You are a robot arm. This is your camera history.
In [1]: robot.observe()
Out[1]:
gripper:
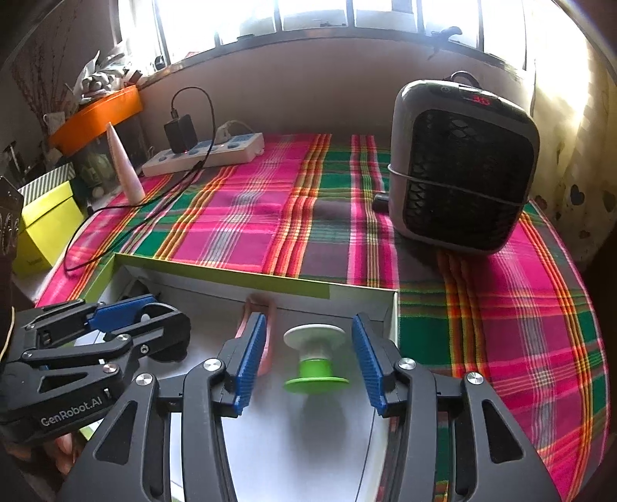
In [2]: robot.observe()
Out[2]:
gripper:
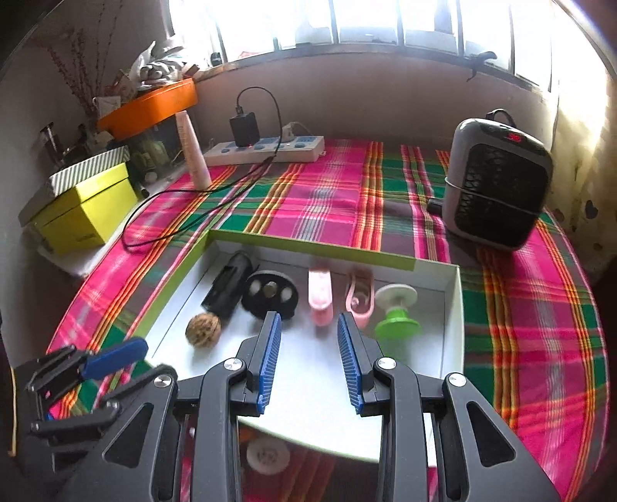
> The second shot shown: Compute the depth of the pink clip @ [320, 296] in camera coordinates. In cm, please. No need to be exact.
17 cm
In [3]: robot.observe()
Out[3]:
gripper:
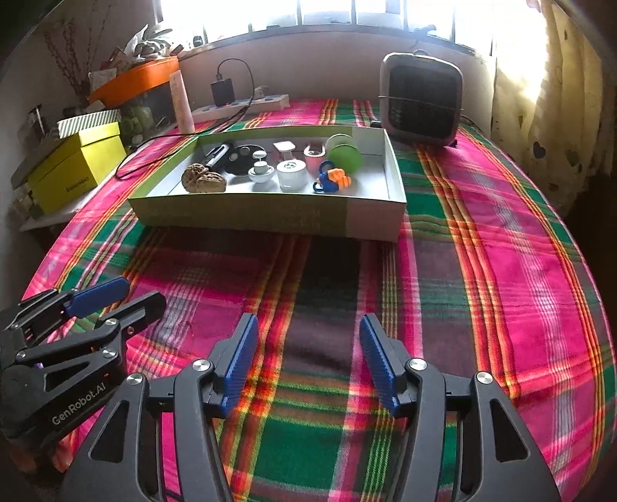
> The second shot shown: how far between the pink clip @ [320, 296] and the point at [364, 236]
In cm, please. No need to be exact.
10 cm
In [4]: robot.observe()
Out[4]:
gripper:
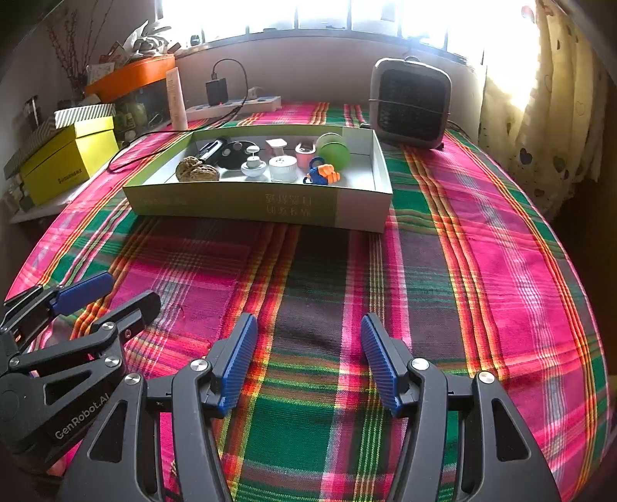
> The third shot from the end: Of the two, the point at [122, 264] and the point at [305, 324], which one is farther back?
the point at [122, 264]
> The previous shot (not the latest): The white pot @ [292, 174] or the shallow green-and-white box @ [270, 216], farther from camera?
the white pot
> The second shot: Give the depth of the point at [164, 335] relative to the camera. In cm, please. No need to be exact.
19 cm
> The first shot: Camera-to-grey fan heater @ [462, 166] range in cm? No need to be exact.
12 cm
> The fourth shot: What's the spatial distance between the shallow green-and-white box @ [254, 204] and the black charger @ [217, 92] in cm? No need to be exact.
47 cm
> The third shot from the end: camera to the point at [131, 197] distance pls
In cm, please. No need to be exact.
39 cm
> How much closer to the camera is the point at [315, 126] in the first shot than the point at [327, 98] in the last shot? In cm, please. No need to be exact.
11 cm
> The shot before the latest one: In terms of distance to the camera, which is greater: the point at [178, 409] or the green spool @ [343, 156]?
the green spool @ [343, 156]
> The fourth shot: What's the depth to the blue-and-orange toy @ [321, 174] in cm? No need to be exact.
20 cm
